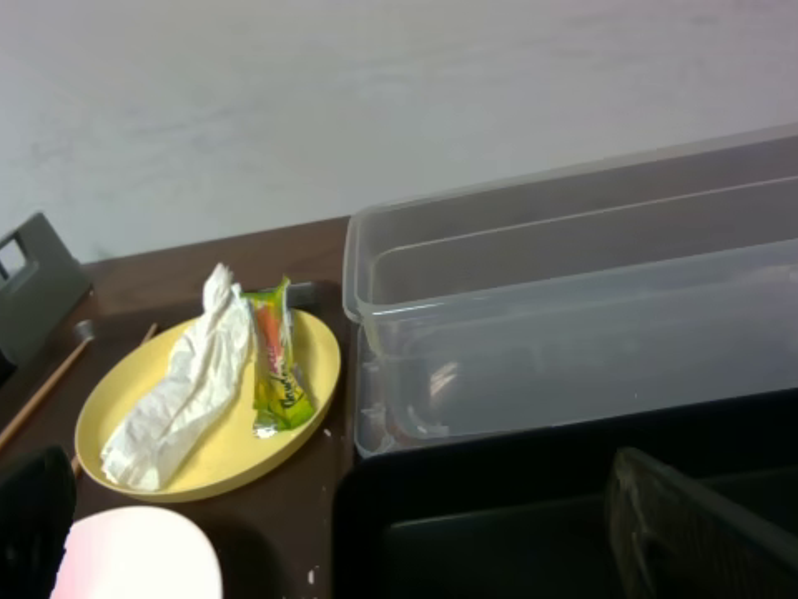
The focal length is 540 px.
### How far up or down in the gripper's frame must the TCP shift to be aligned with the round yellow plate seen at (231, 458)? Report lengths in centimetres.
The up/down offset of the round yellow plate seen at (231, 458) from the tool axis, in the tool frame, is 15.6 centimetres down.

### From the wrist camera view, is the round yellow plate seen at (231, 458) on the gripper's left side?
Yes.

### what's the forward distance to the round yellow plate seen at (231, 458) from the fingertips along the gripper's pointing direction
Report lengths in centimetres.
The round yellow plate seen at (231, 458) is 18.8 centimetres ahead.

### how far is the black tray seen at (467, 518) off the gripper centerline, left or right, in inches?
That's 2.6 inches to the right.

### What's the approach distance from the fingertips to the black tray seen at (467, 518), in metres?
The black tray seen at (467, 518): 0.122 metres.

